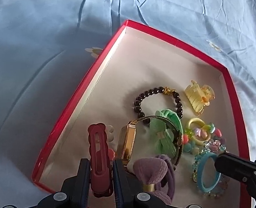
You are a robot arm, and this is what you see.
the dark pink hair clip at (x=99, y=155) camera depth: 4.7 in.
the spot at (x=166, y=46) distance from lens: 11.5 in.
the red box at (x=78, y=94) observed depth: 5.8 in.
depth to the spot at (x=26, y=104): 5.6 in.
the spot at (x=90, y=1)/the spot at (x=36, y=85) farther from lens: The spot at (x=90, y=1).
depth reading for the spot at (x=152, y=66): 9.7 in.
the spot at (x=105, y=34) observed depth: 11.7 in.
measured distance the dark pink hair clip at (x=99, y=155) to the red box at (x=78, y=94): 2.3 in.
